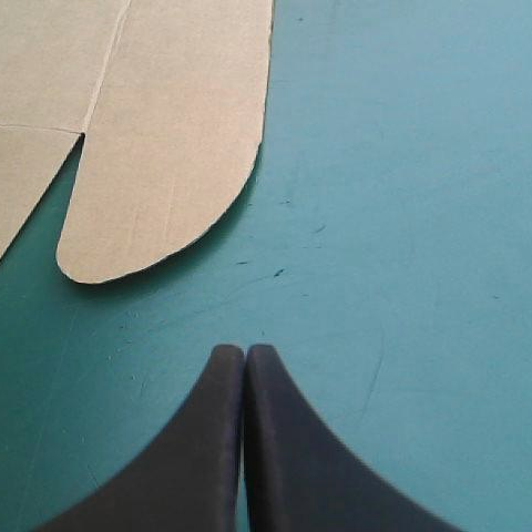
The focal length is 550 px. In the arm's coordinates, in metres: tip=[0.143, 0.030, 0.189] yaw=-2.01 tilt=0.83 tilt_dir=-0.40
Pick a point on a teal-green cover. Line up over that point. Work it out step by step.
Teal-green cover: at (416, 222)
Spot straight below the gripper: (247, 443)
Offset right in the image ≈ 0.079 m
Offset up in the image ≈ 0.101 m
Image right, in the arm's axes = (cos(yaw), sin(yaw)) = (cos(-2.01), sin(-2.01)) = (-0.425, -0.905)
Image up, in the arm's axes = (-sin(yaw), cos(yaw)) = (0.905, -0.425)
Move = offset right · image right + offset up · image up = 0.079 · (-0.425, -0.905) + 0.101 · (0.905, -0.425) = (0.058, -0.114) m
New position = tip + move = (0.143, 0.030) + (0.058, -0.114) = (0.201, -0.084) m
Distance to move = √(0.058² + (-0.114)²) = 0.128 m
Lined up to begin with (within 0.02 m)? 0.128 ≥ 0.02, so no
